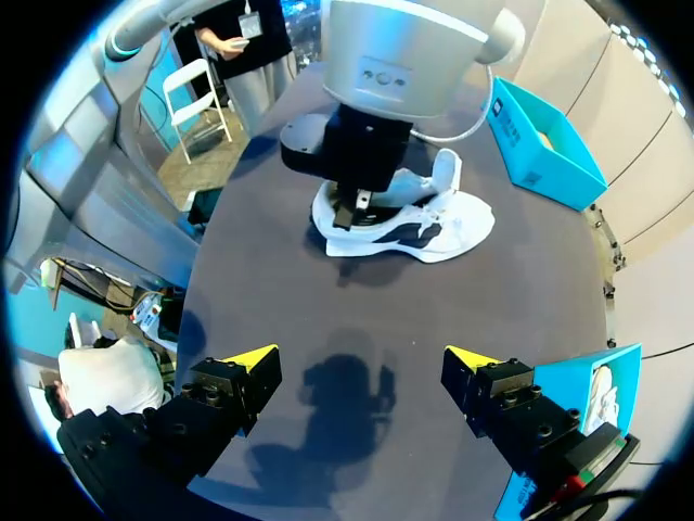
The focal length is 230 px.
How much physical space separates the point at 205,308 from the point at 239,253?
0.115 metres

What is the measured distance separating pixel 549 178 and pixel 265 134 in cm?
69.7

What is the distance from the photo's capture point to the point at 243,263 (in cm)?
34.9

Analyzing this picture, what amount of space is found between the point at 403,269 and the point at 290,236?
19.6 cm

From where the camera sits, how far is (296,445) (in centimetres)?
25.7

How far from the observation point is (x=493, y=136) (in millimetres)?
499

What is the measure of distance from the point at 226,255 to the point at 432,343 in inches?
14.66

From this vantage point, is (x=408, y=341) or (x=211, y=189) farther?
(x=211, y=189)

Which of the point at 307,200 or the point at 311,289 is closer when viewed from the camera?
the point at 311,289

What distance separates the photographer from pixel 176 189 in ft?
4.332

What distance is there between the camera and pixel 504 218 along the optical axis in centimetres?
40.0

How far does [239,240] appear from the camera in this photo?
0.362 meters

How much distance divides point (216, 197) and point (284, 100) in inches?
22.73

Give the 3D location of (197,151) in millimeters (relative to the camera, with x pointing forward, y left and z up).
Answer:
(1469, 1491, 1047)

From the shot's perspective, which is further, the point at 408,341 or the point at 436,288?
the point at 436,288

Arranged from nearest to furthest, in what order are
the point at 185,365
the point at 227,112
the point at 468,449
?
the point at 468,449 < the point at 185,365 < the point at 227,112

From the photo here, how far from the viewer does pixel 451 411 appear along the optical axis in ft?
0.925

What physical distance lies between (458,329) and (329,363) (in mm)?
203

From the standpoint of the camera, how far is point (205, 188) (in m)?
1.317

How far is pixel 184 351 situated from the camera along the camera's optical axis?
0.952 feet

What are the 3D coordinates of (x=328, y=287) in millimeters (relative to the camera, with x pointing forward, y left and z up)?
(342, 52, -30)

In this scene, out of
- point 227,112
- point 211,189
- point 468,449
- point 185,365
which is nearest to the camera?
point 468,449

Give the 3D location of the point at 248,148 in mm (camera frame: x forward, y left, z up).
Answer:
(441, 270, 282)
